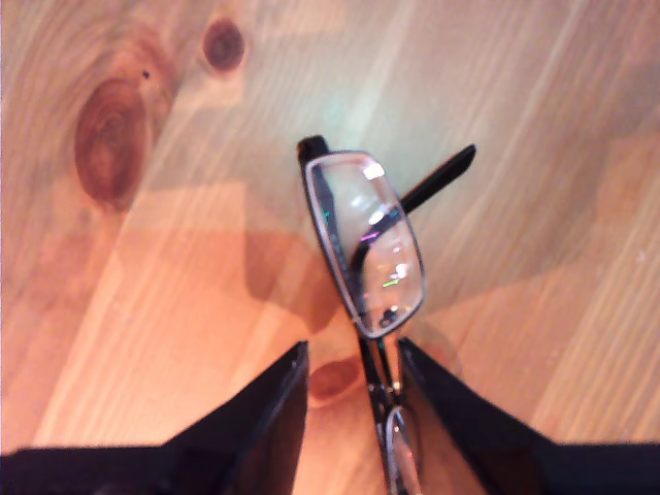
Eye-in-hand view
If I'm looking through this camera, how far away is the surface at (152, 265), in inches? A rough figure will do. Around 5 inches.
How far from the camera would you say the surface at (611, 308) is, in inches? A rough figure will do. Approximately 6 inches.
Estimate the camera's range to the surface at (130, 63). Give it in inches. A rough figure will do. The depth is 5 inches.
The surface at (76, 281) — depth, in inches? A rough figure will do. 5 inches.
